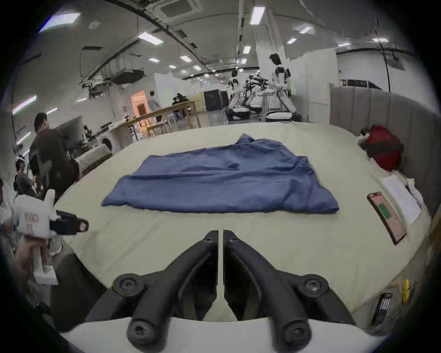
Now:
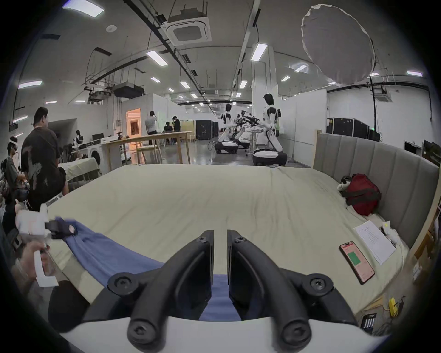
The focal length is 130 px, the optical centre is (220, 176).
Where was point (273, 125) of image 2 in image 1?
[284, 85]
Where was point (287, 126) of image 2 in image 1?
[299, 87]
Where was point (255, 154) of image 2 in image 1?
[268, 116]
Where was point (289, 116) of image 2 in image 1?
[299, 76]
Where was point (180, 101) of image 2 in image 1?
[184, 76]
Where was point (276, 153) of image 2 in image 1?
[290, 114]
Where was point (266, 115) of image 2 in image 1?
[275, 75]
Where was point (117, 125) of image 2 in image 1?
[123, 111]
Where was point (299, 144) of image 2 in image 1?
[313, 105]
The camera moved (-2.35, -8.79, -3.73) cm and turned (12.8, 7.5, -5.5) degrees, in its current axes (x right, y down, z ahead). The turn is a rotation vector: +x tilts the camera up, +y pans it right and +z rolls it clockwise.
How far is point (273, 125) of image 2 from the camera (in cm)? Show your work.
In image 1: (284, 85)
Lens distortion: too large to triangulate
Estimated depth: about 221.1 cm
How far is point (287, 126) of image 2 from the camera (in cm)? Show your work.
In image 1: (299, 87)
Lens distortion: too large to triangulate
Estimated depth: about 314.1 cm
